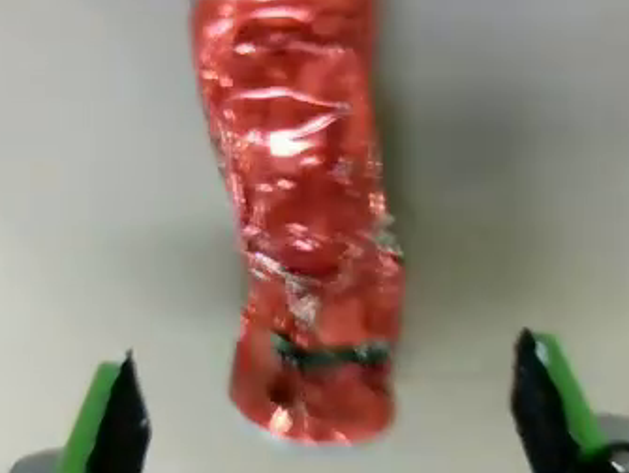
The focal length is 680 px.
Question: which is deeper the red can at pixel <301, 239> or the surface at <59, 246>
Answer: the surface at <59, 246>

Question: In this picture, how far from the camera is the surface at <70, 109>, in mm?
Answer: 203 millimetres

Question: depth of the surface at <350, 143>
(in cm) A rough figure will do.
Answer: 15 centimetres

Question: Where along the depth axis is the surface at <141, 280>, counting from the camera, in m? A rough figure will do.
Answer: 0.21 metres

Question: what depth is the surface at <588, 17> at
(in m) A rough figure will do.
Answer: 0.18 metres

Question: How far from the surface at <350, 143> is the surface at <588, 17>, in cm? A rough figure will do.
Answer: 8 centimetres

